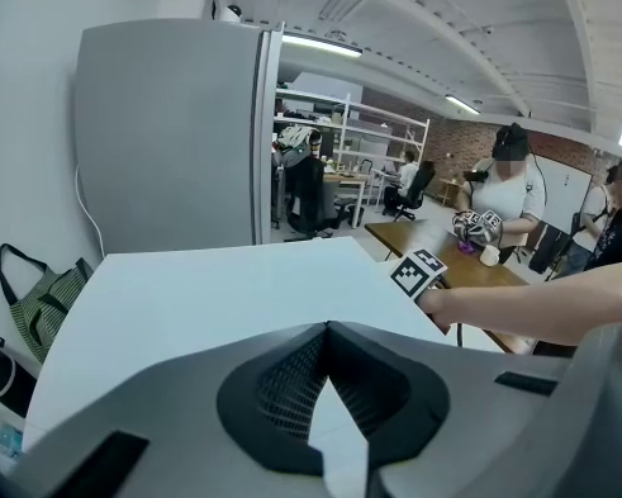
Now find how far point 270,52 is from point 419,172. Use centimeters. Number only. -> 308.1
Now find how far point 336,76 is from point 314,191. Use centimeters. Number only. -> 311.1
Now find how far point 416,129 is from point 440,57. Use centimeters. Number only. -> 175.7
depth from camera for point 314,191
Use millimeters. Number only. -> 1452
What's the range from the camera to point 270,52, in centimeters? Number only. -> 34.4
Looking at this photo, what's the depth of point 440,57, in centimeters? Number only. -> 168.7
